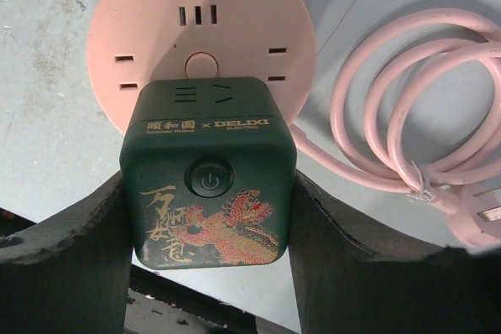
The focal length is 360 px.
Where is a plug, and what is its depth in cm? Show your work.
Position in the image: (470, 206)
Opposite edges: (471, 246), (489, 189)
Apparent span = √((489 - 471)² + (246 - 189)²) = 60 px
Real span ≈ 3.5 cm
Depth = focal length · real span / apparent span = 360 · 3.5 / 60 = 21.0 cm
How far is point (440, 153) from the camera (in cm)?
21.3
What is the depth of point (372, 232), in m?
0.08
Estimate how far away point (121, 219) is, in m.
0.12
